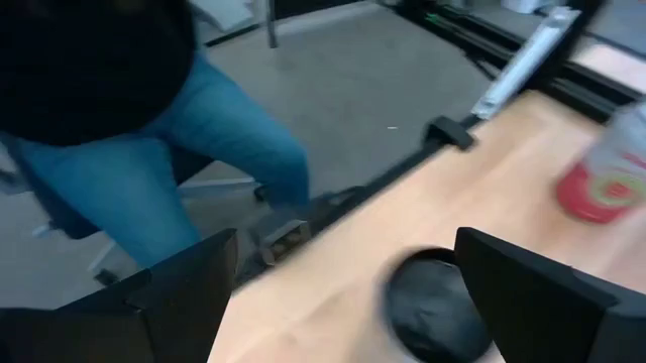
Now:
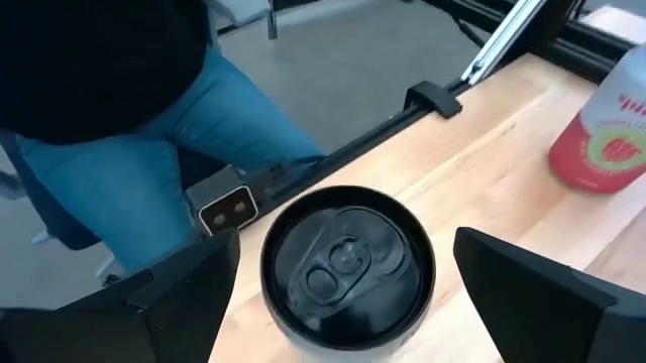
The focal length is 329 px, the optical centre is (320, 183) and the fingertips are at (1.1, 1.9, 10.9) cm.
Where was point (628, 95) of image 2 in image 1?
[627, 149]
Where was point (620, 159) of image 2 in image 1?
[618, 198]
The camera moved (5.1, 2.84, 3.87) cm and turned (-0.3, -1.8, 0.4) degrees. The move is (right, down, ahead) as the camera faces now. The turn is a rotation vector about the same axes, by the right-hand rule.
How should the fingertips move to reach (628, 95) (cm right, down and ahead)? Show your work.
Match in image 1: (627, 149)
Lens distortion: small
With the camera's turn undone = (627, 149) rotated by (0.3, 1.8, -0.4) degrees = (647, 144)
Parallax in y = 144 - 95 = 49 px
Pixels from centre = 144 - 183 = -39 px
Depth = (focal length * move down - pixels from centre * move ahead) / parallax = (329 * 2.84 - (-39) * 3.87) / 49 = (934.36 - (-150.93)) / 49 = 1085.29 / 49 = 22.1 cm
Right of the camera ≈ 20.9 cm
Down from the camera ≈ -6.0 cm
From the fingertips = (right, down, depth) - fingertips = (20.9, -6.0, 22.1) - (1.1, 1.9, 10.9) = (19.8, -7.9, 11.2) cm
Would closing now pinch that exact spot? no
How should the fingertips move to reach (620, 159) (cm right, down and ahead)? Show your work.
Match in image 1: (618, 198)
Lens distortion: small
With the camera's turn undone = (618, 198) rotated by (0.3, 1.8, -0.4) degrees = (637, 195)
Parallax in y = 195 - 159 = 36 px
Pixels from centre = 195 - 183 = 12 px
Depth = (focal length * move down - pixels from centre * move ahead) / parallax = (329 * 2.84 - 12 * 3.87) / 36 = (934.36 - 46.44) / 36 = 887.92 / 36 = 24.7 cm
Right of the camera ≈ 22.8 cm
Down from the camera ≈ -1.8 cm
From the fingertips = (right, down, depth) - fingertips = (22.8, -1.8, 24.7) - (1.1, 1.9, 10.9) = (21.7, -3.7, 13.8) cm
Would closing now pinch that exact spot? no
